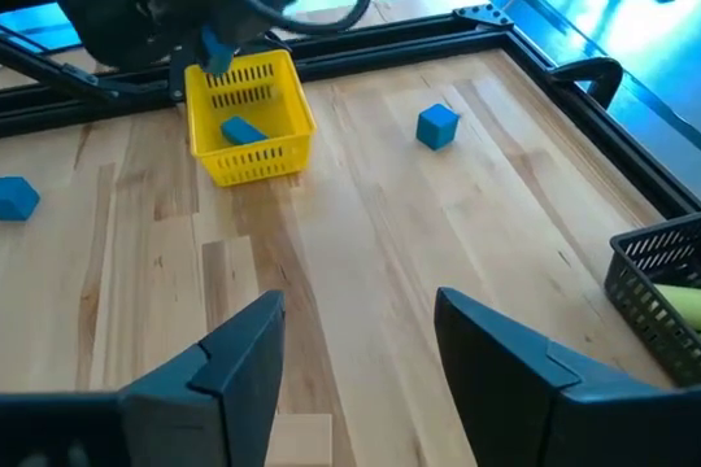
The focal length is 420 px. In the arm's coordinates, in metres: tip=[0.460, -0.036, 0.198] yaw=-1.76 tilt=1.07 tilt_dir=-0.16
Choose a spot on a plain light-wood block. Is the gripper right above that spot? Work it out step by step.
Plain light-wood block: at (300, 435)
Spot straight below the gripper: below the image
Gap right in the image ~ -0.041 m
Gap up in the image ~ 0.023 m
Image right, in the arm's axes = (cos(yaw), sin(yaw)) = (cos(-1.76), sin(-1.76)) = (-0.188, -0.982)
Image up, in the arm's axes = (-sin(yaw), cos(yaw)) = (0.982, -0.188)
Move = gap right * image right + gap up * image up = -0.041 * (-0.188, -0.982) + 0.023 * (0.982, -0.188) = (0.030, 0.036) m
New position = tip + move = (0.460, -0.036) + (0.030, 0.036) = (0.490, 0.000) m
Distance to move = sqrt(0.030**2 + 0.036**2) = 0.047 m
Lined up (within 0.02 m)? 0.047 >= 0.02, so no
